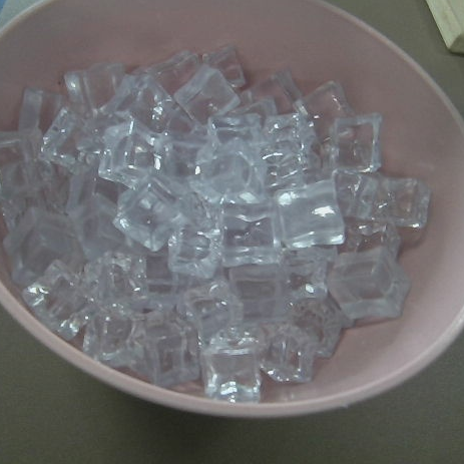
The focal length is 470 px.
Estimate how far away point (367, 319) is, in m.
0.189
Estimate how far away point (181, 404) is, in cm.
12.5
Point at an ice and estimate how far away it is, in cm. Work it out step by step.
Pixel: (370, 286)
Opposite edges: (328, 285), (409, 281)
Span in the image = √((409 − 328)² + (285 − 281)²) = 81 px
True span ≈ 3.2 cm
Depth = focal length × true span / span in the image = 470 × 3.2 / 81 = 18.6 cm
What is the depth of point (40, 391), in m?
0.212
